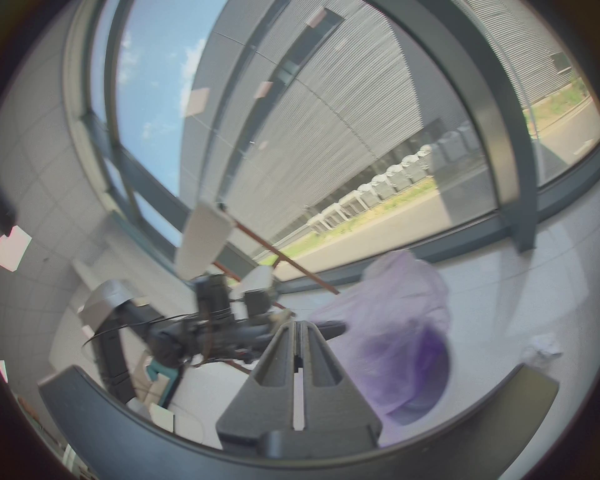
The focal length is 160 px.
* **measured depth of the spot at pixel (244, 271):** 1.25 m
